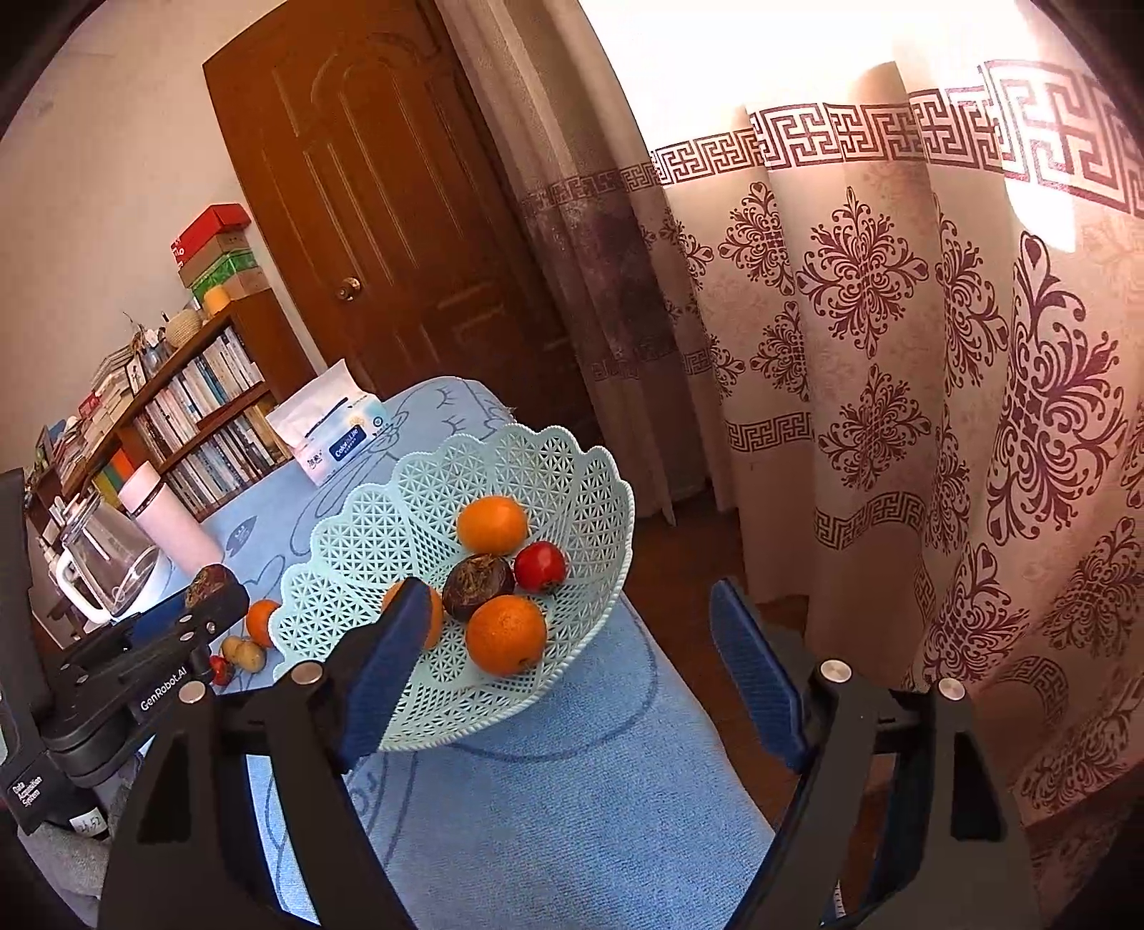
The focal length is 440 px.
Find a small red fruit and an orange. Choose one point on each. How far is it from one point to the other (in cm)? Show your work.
Small red fruit: pixel (538, 566), depth ≈ 22.6 cm
Orange: pixel (506, 634), depth ≈ 18.2 cm
Offset across the image ≈ 2.4 cm
Depth offset = 22.6 − 18.2 = 4.4 cm
Total distance = √(offset across the image² + depth offset²) = √(2.4² + 4.4²) = 5.0 cm
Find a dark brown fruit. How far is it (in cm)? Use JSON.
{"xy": [478, 579], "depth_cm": 22.5}
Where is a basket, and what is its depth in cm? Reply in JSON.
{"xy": [391, 531], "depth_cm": 29.0}
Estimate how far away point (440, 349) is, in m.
1.300
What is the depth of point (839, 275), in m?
0.270
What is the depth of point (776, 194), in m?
0.271
